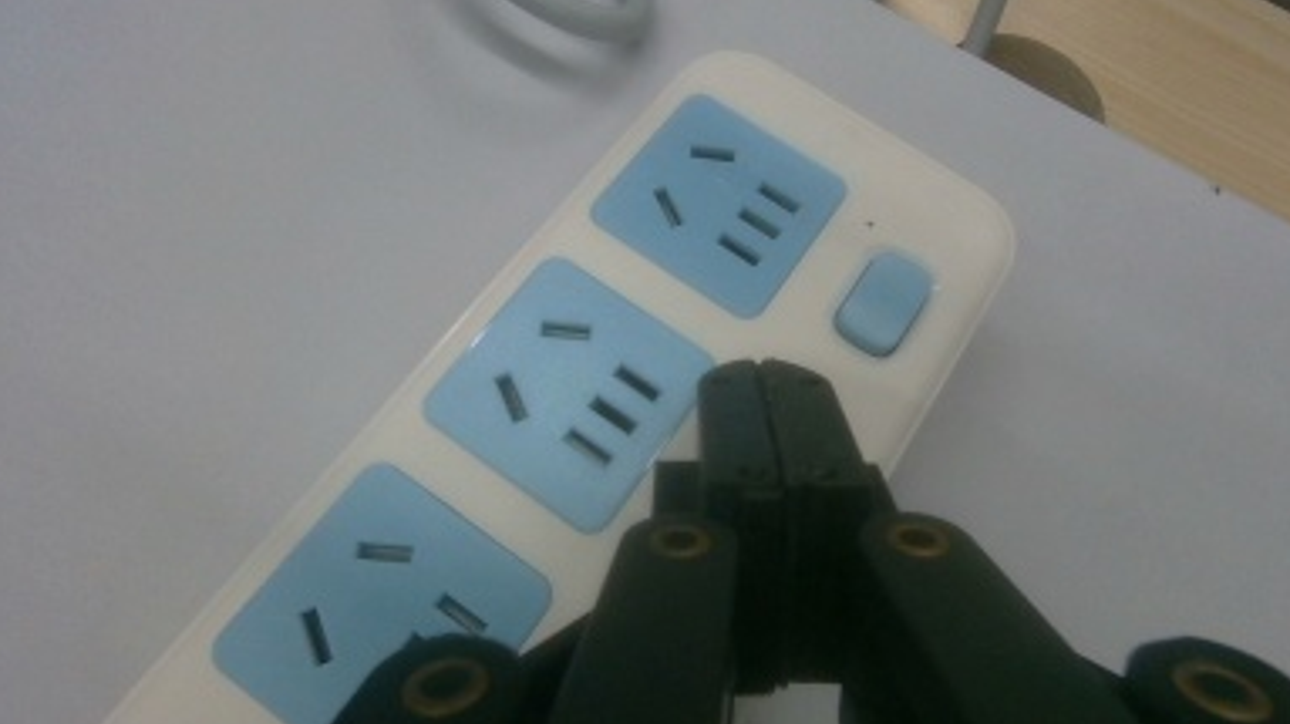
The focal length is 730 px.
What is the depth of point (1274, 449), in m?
0.153
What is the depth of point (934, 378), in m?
0.121
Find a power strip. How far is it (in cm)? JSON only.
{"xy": [766, 234], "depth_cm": 12.6}
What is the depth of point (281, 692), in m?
0.097
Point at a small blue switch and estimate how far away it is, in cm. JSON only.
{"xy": [880, 311], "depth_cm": 12.2}
